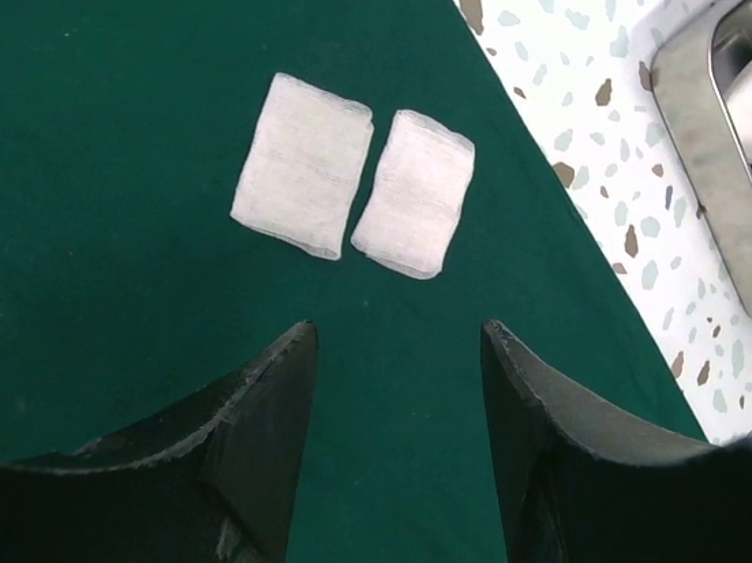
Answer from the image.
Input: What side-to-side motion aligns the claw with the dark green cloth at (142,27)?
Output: 9.9 cm left.
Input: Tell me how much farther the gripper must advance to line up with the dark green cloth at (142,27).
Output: 11.1 cm.
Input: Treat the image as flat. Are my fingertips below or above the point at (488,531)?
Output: Above.
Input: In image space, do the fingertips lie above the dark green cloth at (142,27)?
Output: No.
